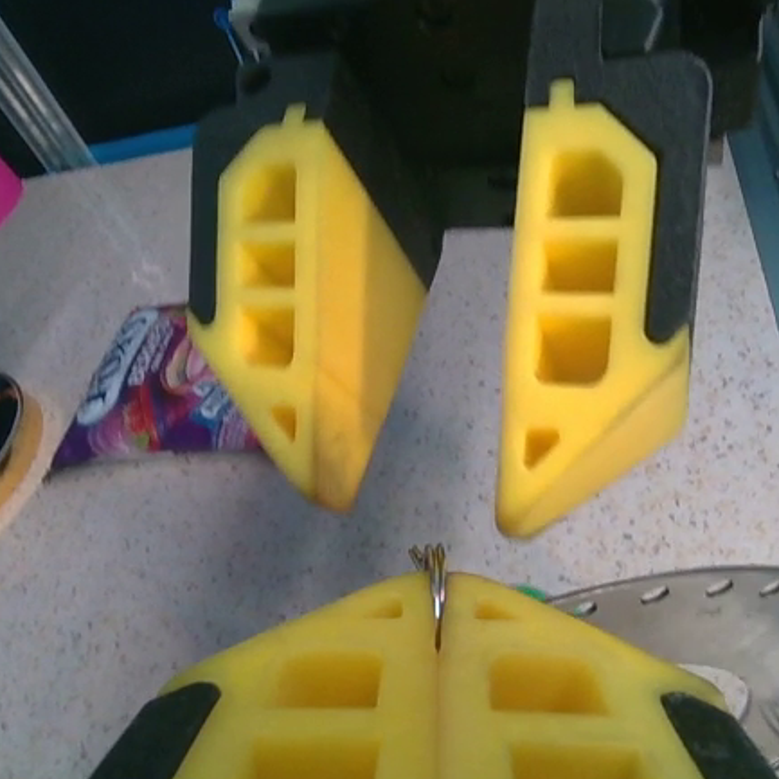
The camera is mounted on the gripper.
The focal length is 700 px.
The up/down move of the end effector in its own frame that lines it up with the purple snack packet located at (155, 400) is 13.0 cm down.
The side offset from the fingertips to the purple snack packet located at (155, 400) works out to 16.3 cm to the left.
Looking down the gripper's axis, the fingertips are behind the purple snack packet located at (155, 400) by 27.4 cm.
